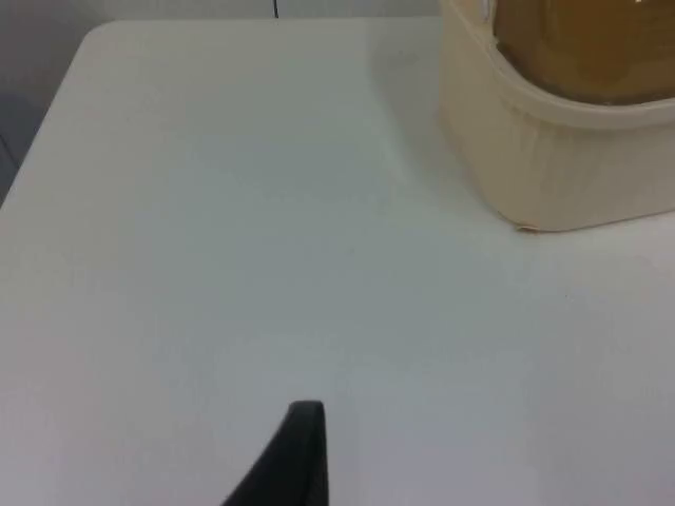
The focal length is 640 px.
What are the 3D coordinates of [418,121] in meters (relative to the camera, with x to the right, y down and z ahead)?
(0.073, -0.136, 0.618)

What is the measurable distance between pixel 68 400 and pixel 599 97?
0.400 metres

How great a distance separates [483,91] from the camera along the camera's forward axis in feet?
1.601

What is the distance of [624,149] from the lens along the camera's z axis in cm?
45.8

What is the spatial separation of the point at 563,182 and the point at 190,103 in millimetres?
366

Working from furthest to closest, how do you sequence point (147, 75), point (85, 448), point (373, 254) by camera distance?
point (147, 75) > point (373, 254) > point (85, 448)

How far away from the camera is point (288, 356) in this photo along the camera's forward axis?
0.444m

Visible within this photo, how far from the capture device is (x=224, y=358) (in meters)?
0.443

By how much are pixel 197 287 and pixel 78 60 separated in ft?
1.171

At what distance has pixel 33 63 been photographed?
80.4 cm

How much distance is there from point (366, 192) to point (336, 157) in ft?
0.175

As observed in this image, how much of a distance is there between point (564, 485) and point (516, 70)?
0.271 metres

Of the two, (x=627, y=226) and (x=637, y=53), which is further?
(x=627, y=226)

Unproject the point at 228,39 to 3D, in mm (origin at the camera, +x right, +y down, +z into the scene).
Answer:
(-125, -249, 719)

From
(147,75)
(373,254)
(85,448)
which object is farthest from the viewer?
(147,75)

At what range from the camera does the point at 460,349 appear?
44.6 centimetres

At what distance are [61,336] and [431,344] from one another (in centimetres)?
25.9

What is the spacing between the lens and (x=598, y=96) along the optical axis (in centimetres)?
43.0

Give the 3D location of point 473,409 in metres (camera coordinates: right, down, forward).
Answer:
(0.084, 0.093, 0.416)

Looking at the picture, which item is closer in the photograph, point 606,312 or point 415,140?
point 606,312

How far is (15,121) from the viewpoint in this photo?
87.8cm

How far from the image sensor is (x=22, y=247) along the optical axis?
1.694 feet
